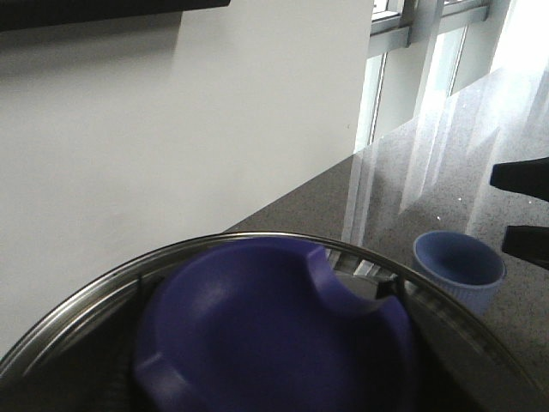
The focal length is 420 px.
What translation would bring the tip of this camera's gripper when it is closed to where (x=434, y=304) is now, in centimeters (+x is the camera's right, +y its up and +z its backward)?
(6.3, -1.3, -5.2)

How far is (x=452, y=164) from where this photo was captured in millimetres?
830

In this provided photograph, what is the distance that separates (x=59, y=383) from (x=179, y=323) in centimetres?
3.1

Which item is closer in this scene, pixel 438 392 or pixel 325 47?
pixel 438 392

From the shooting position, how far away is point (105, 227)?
43.1 centimetres

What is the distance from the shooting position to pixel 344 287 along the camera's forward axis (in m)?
0.11

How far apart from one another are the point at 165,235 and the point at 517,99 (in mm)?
1107

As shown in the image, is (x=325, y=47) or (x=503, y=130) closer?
(x=325, y=47)

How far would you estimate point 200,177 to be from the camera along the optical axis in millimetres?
519

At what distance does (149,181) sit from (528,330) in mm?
451

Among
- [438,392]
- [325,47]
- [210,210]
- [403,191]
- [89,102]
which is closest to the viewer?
[438,392]

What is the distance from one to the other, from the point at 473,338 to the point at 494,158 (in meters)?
0.81

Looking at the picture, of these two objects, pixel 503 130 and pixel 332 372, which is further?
pixel 503 130

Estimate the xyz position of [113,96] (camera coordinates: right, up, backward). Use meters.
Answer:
(-0.148, 0.085, -0.391)

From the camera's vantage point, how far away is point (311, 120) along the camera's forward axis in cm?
68.0

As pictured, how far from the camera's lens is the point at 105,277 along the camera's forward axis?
0.570ft

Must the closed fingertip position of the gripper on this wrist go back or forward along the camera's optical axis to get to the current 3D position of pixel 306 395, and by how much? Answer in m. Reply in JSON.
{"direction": "back", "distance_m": 0.027}

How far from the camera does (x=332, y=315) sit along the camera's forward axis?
3.87 inches

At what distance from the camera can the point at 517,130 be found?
0.99m

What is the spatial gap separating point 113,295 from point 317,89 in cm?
54.0

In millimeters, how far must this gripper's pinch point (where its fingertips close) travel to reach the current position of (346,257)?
77

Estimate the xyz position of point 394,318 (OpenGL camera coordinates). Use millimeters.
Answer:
(27, -29, -97)

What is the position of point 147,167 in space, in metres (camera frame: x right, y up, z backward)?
(-0.135, 0.023, -0.450)

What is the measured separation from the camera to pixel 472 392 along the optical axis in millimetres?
67

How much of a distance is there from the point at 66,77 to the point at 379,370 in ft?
1.15

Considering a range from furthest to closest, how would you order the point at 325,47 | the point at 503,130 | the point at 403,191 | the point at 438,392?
1. the point at 503,130
2. the point at 403,191
3. the point at 325,47
4. the point at 438,392

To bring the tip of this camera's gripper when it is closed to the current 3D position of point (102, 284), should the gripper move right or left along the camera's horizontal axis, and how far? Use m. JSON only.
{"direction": "left", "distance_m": 0.069}
